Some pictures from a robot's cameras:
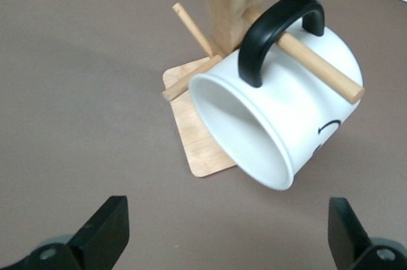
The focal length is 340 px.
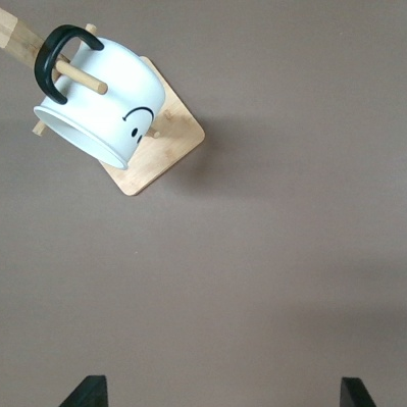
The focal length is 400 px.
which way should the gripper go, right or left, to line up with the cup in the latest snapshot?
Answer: left
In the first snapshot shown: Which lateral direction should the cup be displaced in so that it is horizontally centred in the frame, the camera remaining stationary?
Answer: left
